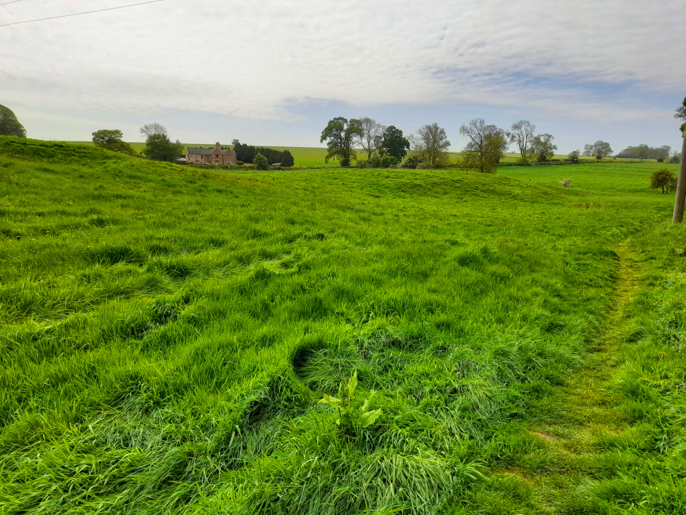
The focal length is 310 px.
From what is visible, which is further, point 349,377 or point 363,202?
point 363,202

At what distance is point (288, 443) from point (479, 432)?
5.93ft

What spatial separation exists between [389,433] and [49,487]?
254 centimetres

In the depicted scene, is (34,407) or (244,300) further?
(244,300)

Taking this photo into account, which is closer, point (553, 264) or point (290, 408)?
point (290, 408)

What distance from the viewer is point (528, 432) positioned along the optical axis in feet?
10.0

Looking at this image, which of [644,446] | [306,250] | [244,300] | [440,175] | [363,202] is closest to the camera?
[644,446]

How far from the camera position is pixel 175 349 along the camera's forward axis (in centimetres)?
367

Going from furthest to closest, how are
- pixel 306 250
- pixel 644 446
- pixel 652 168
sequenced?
1. pixel 652 168
2. pixel 306 250
3. pixel 644 446

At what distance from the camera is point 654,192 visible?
43719mm

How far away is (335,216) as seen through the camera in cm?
1384

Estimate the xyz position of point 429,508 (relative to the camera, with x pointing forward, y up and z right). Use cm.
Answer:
(226, -182, 63)

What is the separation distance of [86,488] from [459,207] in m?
24.5

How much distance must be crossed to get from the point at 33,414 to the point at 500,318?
572 cm

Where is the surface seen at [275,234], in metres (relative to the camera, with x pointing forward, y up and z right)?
(9.64, 0.71, -2.10)

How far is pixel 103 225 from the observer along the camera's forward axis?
8.73 metres

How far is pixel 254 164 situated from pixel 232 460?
69497 mm

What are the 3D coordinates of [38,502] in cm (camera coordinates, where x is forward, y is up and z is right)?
(210, -166, -206)

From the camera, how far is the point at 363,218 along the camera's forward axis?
14656 mm

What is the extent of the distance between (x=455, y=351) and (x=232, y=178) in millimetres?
20442

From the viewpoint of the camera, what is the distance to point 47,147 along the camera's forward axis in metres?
18.2

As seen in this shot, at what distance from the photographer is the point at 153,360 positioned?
342cm

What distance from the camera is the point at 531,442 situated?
2.88 m
